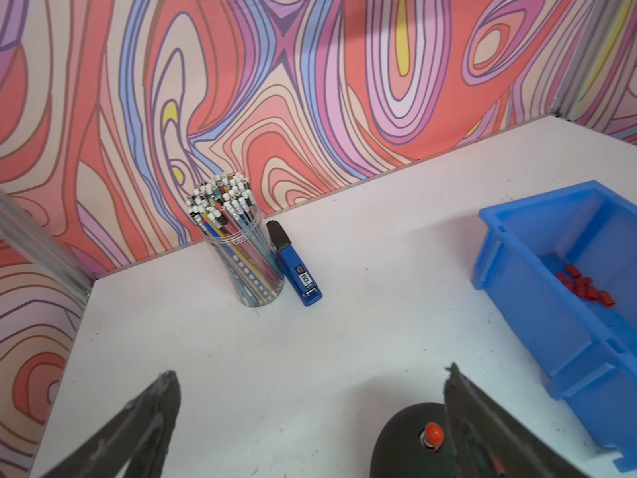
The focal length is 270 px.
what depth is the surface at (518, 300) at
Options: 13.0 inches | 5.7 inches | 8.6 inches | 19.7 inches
13.0 inches
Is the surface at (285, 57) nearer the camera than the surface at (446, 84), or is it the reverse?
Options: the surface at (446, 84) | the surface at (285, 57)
the surface at (285, 57)
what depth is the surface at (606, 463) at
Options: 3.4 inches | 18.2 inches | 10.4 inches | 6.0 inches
10.4 inches
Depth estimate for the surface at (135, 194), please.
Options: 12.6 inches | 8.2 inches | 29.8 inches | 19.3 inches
19.3 inches
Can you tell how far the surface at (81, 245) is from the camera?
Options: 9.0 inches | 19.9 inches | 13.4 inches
19.9 inches
